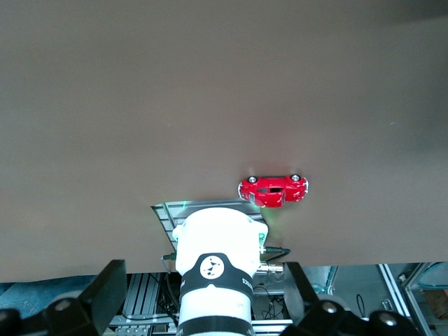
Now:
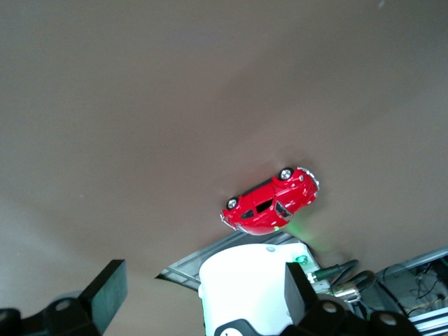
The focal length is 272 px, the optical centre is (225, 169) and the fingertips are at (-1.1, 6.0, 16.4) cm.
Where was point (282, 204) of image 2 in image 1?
[286, 194]
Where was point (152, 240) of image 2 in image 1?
[176, 178]
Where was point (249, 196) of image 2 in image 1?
[266, 180]
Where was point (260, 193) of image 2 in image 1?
[275, 181]
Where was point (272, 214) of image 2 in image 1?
[277, 197]
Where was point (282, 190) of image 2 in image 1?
[290, 186]
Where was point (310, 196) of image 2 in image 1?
[299, 197]
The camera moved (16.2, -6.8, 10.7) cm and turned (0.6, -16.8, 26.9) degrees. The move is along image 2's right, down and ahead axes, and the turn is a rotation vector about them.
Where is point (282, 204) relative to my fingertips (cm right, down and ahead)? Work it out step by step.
Same point in image 1: (286, 194)
Lens distortion: small
With the camera's turn undone = (286, 194) rotated by (-0.6, 16.8, -26.9) degrees = (382, 146)
Disparity in x = 382 − 282 = 100 px
Pixels from centre = 382 − 225 = 157 px
Depth = (focal length × move right − pixels from centre × move ahead) ÷ disparity = (272 × 16.2 − 157 × 10.7) ÷ 100 = (4406.4 − 1679.9) ÷ 100 = 2726.5 ÷ 100 = 27.3 cm
Right of the camera = (x − centre x) × depth ÷ focal length = (282 − 225) × 27.3 ÷ 272 = 5.7 cm
Down from the camera = (y − centre y) × depth ÷ focal length = (204 − 169) × 27.3 ÷ 272 = 3.5 cm
Offset = (right, down, depth) − fingertips = (5.7, 3.5, 27.3) − (-1.1, 6.0, 16.4) = (6.8, -2.5, 10.9) cm
Between the fingers? no
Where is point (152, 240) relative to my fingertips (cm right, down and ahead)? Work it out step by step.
Same point in image 1: (176, 178)
Lens distortion: small
With the camera's turn undone = (176, 178) rotated by (-0.6, 16.8, -26.9) degrees = (264, 183)
Disparity in x = 264 − 152 = 112 px
Pixels from centre = 264 − 225 = 39 px
Depth = (focal length × move right − pixels from centre × move ahead) ÷ disparity = (272 × 16.2 − 39 × 10.7) ÷ 112 = (4406.4 − 417.3) ÷ 112 = 3989.1 ÷ 112 = 35.6 cm
Right of the camera ≈ -9.7 cm
Down from the camera ≈ 9.4 cm
Offset = (right, down, depth) − fingertips = (-9.7, 9.4, 35.6) − (-1.1, 6.0, 16.4) = (-8.6, 3.4, 19.2) cm
Between the fingers? no
